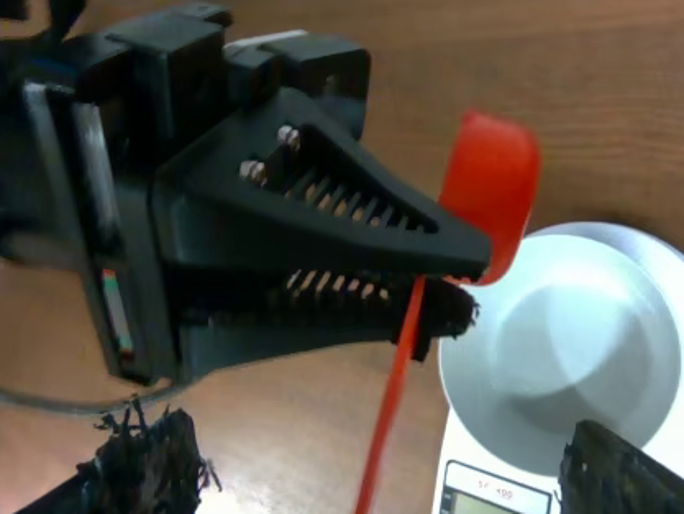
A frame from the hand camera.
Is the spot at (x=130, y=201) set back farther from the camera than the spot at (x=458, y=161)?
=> No
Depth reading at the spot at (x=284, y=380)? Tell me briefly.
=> Close to 464 millimetres.
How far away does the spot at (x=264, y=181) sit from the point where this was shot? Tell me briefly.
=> About 134 millimetres from the camera.
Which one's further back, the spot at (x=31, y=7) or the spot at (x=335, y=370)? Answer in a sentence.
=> It's the spot at (x=335, y=370).
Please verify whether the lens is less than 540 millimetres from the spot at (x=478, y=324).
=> Yes
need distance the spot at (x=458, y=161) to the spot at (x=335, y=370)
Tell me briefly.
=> approx 313 millimetres
